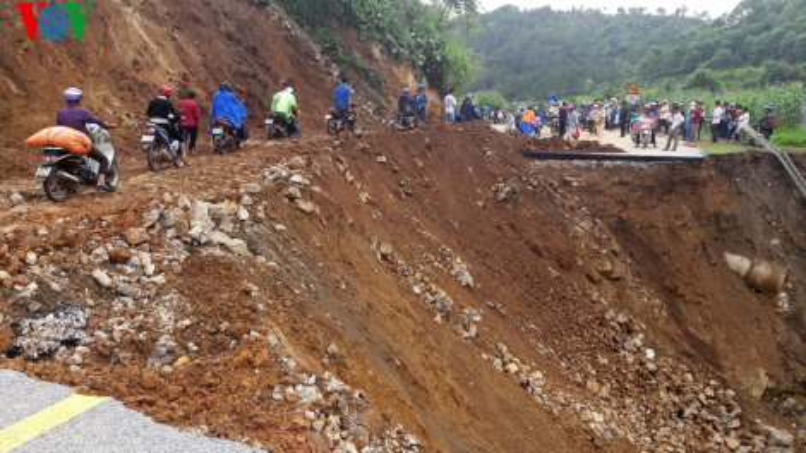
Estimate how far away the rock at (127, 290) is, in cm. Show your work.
Edges: (115, 287), (143, 293)
Real span ≈ 23.1 cm
Span in pixels = sqrt((143 - 115)^2 + (293 - 287)^2) = 29 px
Focal length ≈ 520 px
Distance from the camera = focal length * real span / span in pixels = 520 * 23.1 / 29 = 414.2 cm
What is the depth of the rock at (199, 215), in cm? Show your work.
Edges: (202, 201), (202, 225)
Real span ≈ 23.9 cm
Span in pixels = 225 - 201 = 24 px
Distance from the camera = focal length * real span / span in pixels = 520 * 23.9 / 24 = 517.8 cm
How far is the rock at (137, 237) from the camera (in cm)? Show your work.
Edges: (123, 236), (149, 236)
Real span ≈ 22.5 cm
Span in pixels = 149 - 123 = 26 px
Distance from the camera = focal length * real span / span in pixels = 520 * 22.5 / 26 = 450.0 cm
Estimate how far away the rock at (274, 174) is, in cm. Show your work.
Edges: (263, 176), (288, 173)
Real span ≈ 33.0 cm
Span in pixels = sqrt((288 - 263)^2 + (176 - 173)^2) = 25 px
Distance from the camera = focal length * real span / span in pixels = 520 * 33.0 / 25 = 686.4 cm
